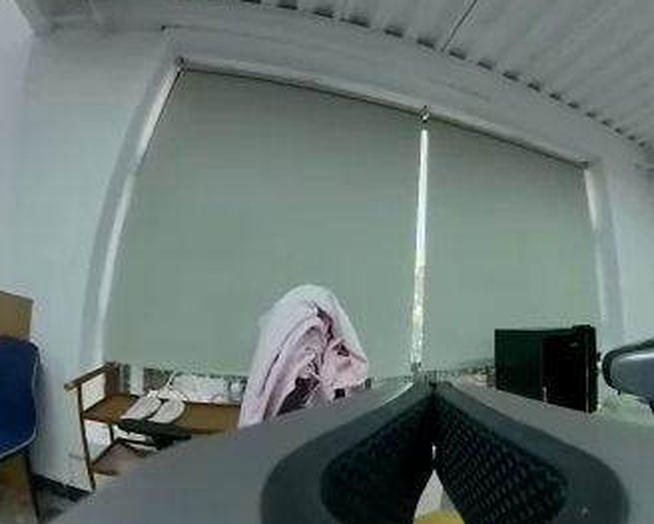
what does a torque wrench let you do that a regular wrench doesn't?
it lets you tighten a bolt to a specific torque so it's neither too loose nor too tight.
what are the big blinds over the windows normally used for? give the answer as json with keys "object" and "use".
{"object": "window blinds", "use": "blocking sunlight and giving privacy"}
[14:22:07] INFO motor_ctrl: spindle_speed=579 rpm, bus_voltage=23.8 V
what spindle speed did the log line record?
the log recorded a spindle speed of 579 rpm.
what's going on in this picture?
a gripper is pointing into a white-walled room with large windows behind pale blinds, a pink cloth heaped in the middle, a wooden rack on the left and a black box-like object on the right.
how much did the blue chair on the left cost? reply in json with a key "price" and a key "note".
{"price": null, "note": "can't tell the price from a photo"}
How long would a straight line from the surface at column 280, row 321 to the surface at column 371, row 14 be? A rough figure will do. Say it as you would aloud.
seven feet
